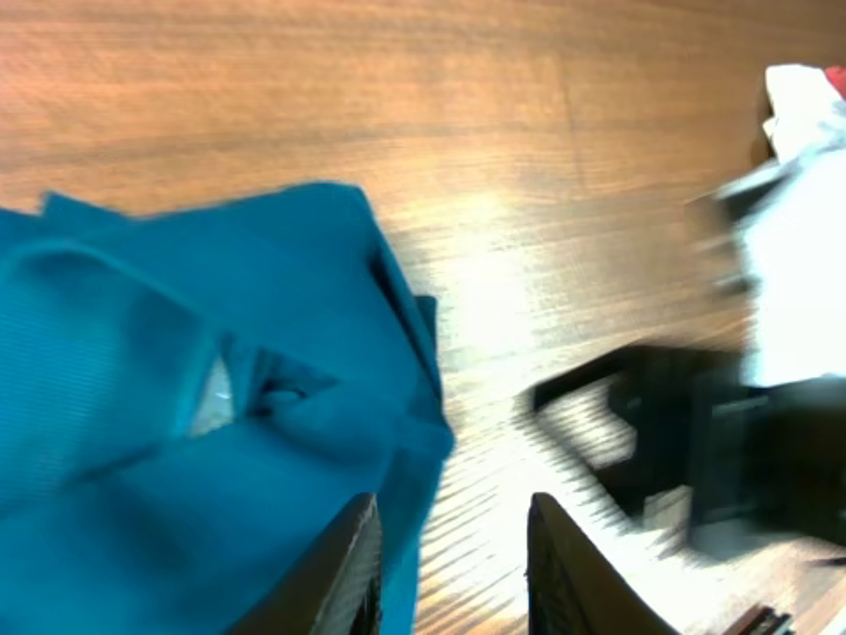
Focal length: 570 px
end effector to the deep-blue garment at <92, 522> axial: 0.100 m.
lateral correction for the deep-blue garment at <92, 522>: Left.
